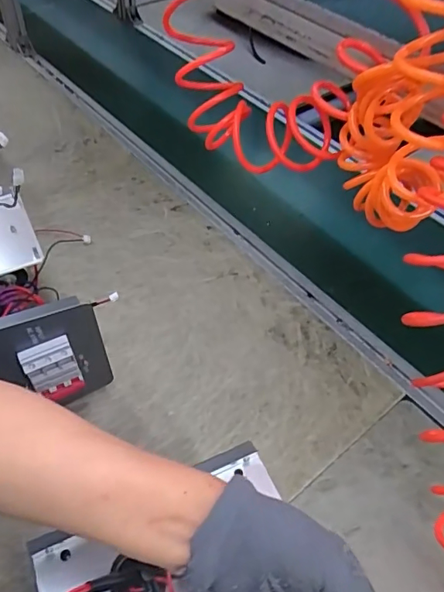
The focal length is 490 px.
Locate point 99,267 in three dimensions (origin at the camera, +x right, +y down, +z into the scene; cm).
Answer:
(-20.6, -4.8, 81.5)

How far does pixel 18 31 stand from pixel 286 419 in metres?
1.179

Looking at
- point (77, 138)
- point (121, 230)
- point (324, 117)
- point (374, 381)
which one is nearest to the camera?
point (324, 117)

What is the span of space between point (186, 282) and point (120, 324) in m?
0.128

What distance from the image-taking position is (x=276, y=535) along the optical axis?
279mm

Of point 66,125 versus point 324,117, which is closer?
point 324,117

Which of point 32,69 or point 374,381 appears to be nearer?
point 374,381

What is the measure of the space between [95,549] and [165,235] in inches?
22.37

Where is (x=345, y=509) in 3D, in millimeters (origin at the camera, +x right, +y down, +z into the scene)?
(146, 253, 600)

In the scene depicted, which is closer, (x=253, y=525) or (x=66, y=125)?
(x=253, y=525)

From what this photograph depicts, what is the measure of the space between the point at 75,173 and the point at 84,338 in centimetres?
48.8

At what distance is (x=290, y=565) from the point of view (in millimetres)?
273

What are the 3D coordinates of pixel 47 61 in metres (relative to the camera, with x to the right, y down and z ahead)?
(-0.441, -0.592, 1.201)

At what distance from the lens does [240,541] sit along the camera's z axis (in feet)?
0.909

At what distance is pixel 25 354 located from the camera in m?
0.517

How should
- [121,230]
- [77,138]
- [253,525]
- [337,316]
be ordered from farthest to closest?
[77,138]
[121,230]
[337,316]
[253,525]

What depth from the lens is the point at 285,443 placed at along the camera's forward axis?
0.646 metres

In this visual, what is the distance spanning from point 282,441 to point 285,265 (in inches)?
12.15

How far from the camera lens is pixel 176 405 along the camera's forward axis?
0.669 metres

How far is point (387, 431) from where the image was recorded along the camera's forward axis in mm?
666

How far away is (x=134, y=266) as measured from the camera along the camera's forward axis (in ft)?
2.682

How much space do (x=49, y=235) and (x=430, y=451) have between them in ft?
2.209

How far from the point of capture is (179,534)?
288 mm
